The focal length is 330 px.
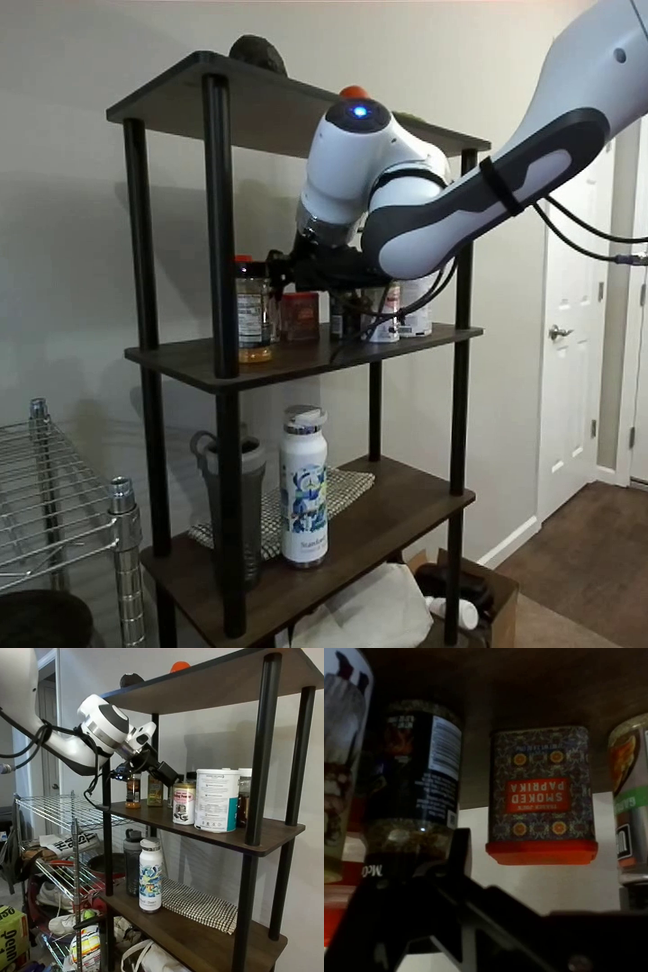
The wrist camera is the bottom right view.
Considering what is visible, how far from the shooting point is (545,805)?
0.627 ft

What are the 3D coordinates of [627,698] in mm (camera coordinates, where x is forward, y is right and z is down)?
(180, 78, -62)

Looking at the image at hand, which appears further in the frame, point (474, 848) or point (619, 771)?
point (474, 848)

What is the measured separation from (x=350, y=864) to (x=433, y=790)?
63 millimetres

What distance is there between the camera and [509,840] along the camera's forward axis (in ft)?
0.62

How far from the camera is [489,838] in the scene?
0.20 m

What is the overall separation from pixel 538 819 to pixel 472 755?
86 millimetres

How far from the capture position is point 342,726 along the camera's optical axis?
0.14 m

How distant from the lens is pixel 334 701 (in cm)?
13.6

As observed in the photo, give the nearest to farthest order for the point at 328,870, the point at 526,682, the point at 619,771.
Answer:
1. the point at 328,870
2. the point at 526,682
3. the point at 619,771

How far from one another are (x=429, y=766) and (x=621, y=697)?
11.2cm

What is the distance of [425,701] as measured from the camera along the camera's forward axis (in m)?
0.19

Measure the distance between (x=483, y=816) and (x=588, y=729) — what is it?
0.769 feet

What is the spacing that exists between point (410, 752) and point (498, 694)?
0.188 feet

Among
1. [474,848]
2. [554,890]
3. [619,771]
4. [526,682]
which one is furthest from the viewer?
[474,848]

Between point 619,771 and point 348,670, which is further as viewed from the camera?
point 619,771

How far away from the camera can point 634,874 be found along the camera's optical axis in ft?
0.57

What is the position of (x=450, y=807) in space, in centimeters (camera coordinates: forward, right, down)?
(18.0, -1.9, -0.1)

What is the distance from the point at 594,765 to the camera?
0.26 metres

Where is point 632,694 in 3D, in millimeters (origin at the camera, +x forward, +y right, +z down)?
(176, 79, -63)

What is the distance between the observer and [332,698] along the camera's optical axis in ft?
0.45

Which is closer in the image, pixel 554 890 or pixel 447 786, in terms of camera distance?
pixel 447 786

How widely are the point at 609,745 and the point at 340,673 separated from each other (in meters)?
0.16
